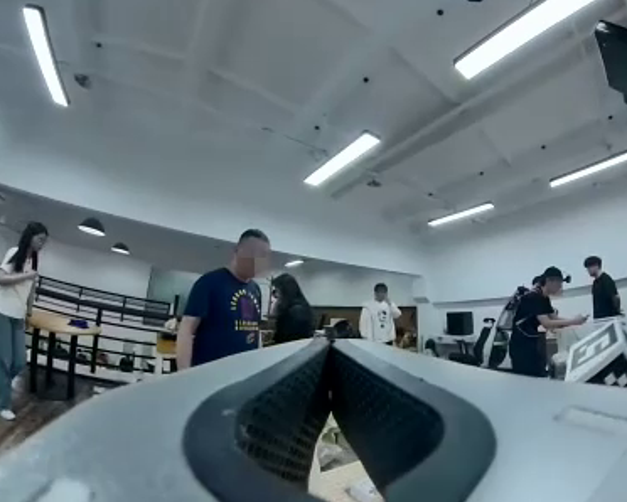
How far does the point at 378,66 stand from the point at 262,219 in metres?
2.823

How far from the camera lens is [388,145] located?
11.369 ft

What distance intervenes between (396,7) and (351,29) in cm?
49.5

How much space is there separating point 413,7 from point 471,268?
15.786 ft

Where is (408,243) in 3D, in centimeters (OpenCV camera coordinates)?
(223.3, -14.7, 573.4)

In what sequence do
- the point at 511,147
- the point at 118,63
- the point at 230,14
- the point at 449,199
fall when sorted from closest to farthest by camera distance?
the point at 230,14, the point at 118,63, the point at 511,147, the point at 449,199

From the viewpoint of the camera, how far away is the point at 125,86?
2538 mm

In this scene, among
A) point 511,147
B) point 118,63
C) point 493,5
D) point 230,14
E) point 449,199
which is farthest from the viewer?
point 449,199

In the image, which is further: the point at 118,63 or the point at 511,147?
the point at 511,147

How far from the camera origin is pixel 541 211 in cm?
367.5

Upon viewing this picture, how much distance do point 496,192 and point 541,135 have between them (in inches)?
57.40

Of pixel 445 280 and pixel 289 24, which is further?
pixel 445 280

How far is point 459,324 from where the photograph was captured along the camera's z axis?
4818 millimetres

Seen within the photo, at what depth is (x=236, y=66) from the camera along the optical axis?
2411 mm

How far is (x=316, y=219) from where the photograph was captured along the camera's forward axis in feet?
15.115

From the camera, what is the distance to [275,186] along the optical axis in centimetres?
430.9

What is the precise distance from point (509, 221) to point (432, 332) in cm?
293.5

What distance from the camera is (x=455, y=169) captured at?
3682mm

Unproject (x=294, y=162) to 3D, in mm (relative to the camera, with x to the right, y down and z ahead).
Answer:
(-336, -1489, 4095)

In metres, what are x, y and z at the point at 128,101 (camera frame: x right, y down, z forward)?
(-2.683, -2.037, 2.792)

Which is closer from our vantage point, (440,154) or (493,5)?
(493,5)

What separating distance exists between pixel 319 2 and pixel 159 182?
3158 mm

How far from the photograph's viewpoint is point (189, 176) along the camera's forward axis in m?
3.599
